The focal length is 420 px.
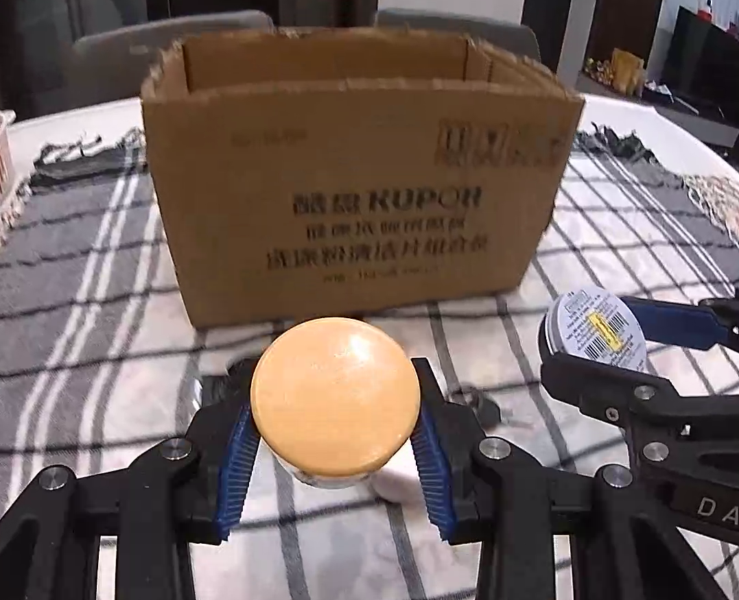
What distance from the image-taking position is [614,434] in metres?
0.225

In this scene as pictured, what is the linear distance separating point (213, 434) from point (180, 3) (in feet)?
11.345

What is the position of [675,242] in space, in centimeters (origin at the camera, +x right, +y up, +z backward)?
(34.2, 5.4, -37.6)

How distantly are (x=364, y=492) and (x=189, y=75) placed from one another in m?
0.291

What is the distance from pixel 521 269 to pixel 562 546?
0.183m

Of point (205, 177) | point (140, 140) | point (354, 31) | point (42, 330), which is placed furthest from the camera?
point (140, 140)

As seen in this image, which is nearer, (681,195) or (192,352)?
(192,352)

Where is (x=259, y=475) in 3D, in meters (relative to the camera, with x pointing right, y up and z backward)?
(-0.054, -0.090, -0.197)

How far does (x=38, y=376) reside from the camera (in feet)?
0.681

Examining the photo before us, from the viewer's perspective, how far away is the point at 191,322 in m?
0.243

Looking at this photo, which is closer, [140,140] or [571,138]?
[571,138]

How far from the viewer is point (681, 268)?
1.134ft

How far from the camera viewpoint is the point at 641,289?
31.8 centimetres

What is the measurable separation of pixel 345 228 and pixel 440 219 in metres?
0.053

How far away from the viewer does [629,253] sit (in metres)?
0.352

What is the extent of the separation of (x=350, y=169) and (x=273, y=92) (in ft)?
0.172

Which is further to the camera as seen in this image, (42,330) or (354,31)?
(354,31)

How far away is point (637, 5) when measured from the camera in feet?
6.273

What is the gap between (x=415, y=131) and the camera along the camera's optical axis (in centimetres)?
18.3

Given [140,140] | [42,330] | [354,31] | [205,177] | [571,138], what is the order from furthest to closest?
1. [140,140]
2. [354,31]
3. [42,330]
4. [571,138]
5. [205,177]

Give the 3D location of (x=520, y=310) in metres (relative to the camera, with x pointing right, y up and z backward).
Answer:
(0.108, -0.009, -0.289)

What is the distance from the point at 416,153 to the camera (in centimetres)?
19.2

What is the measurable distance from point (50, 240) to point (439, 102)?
338mm
